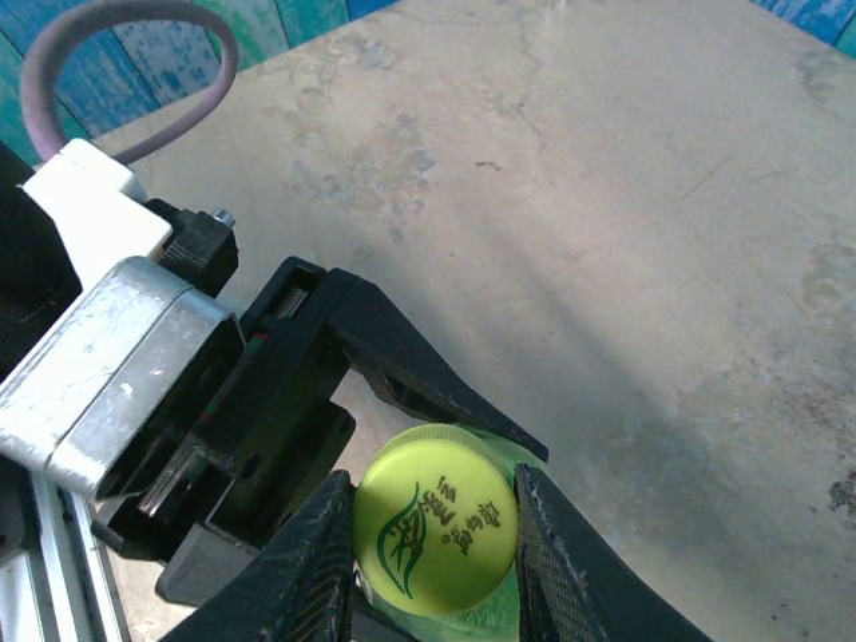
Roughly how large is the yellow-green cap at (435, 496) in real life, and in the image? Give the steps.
Physical span: about 3.2 cm
Opposite edges: (432, 616), (438, 424)
Apparent span = sqrt((438 - 432)^2 + (616 - 424)^2) = 192 px
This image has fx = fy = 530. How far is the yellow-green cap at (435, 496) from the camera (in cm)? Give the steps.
Depth = focal length * physical span / apparent span = 530 * 3.2 / 192 = 8.8 cm
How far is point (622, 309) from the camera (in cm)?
36.5
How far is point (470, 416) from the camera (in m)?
0.158
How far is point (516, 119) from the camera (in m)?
0.463
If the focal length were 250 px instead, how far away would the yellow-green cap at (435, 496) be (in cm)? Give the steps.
Depth = focal length * physical span / apparent span = 250 * 3.2 / 192 = 4.2 cm
